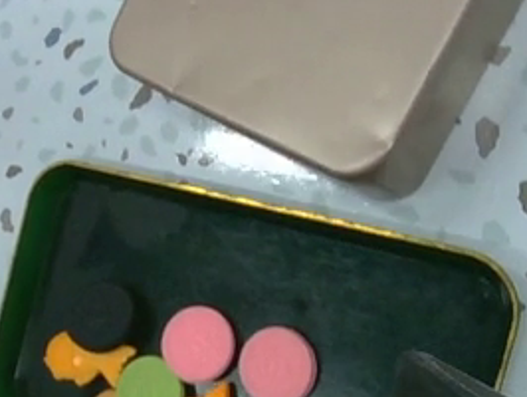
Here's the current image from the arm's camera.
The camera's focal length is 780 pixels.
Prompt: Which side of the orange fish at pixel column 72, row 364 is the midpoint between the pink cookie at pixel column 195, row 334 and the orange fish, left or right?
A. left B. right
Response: B

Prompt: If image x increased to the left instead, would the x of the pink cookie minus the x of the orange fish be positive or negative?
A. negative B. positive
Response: A

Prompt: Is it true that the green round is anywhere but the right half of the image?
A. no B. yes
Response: B

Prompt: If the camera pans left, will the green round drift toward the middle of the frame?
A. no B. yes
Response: B

